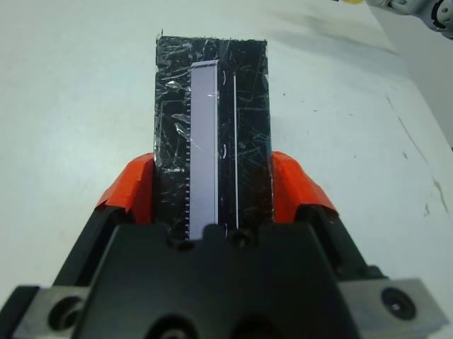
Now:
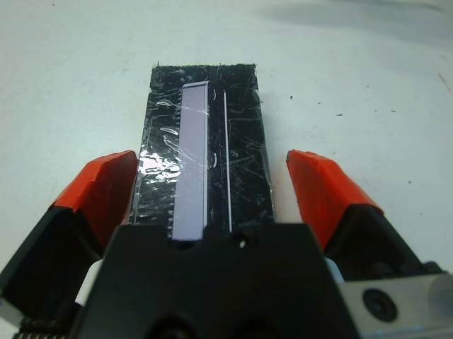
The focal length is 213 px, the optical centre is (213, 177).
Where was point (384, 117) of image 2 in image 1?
[345, 117]
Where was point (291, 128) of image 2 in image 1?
[282, 113]
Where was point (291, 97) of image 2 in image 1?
[284, 94]
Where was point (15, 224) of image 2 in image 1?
[89, 140]
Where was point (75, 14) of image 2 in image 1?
[132, 13]
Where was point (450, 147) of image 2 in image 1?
[387, 141]
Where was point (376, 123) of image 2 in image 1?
[339, 119]
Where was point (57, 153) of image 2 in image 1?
[120, 102]
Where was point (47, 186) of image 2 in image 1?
[112, 121]
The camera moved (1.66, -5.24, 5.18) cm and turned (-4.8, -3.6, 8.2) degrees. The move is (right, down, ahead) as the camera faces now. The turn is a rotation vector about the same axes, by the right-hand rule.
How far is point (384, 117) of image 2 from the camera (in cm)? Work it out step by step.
Same point in image 1: (345, 117)
Lens distortion: small
Without the rotation = (345, 117) rotated by (4.8, 3.6, -8.2) degrees = (357, 73)
Disparity in y = 73 - 117 = -44 px
Pixels from centre = 73 - 177 = -104 px
Depth = (focal length * move down - pixels from centre * move ahead) / disparity = (213 * (-5.24) - (-104) * 5.18) / (-44) = (-1116.12 - (-538.72)) / (-44) = -577.4 / (-44) = 13.1 cm
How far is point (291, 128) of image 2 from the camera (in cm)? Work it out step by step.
Same point in image 1: (282, 113)
Lens distortion: small
Without the rotation = (282, 113) rotated by (4.8, 3.6, -8.2) degrees = (288, 81)
Disparity in y = 81 - 128 = -47 px
Pixels from centre = 81 - 177 = -96 px
Depth = (focal length * move down - pixels from centre * move ahead) / disparity = (213 * (-5.24) - (-96) * 5.18) / (-47) = (-1116.12 - (-497.28)) / (-47) = -618.84 / (-47) = 13.2 cm
